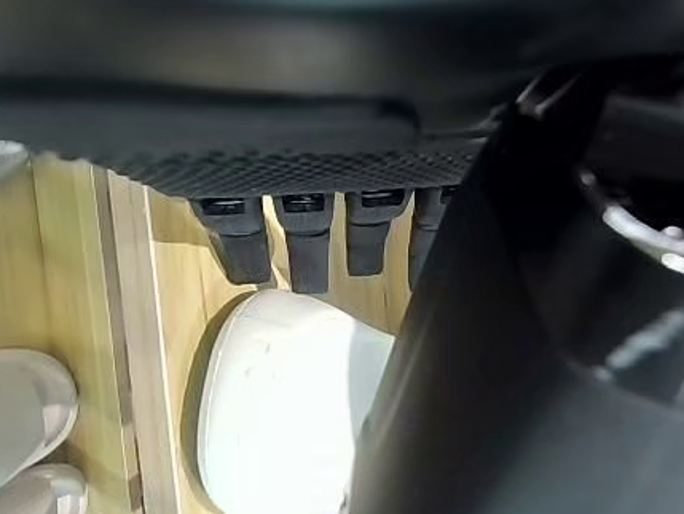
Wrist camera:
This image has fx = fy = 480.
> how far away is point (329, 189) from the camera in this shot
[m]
Point (329, 189) sits about 0.093 metres away.
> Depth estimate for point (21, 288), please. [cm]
I'd estimate 46.2 centimetres.
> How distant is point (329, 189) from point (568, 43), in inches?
Approximately 2.0 inches.
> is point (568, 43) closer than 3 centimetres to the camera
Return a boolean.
False
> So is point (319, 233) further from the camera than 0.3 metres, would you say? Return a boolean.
False
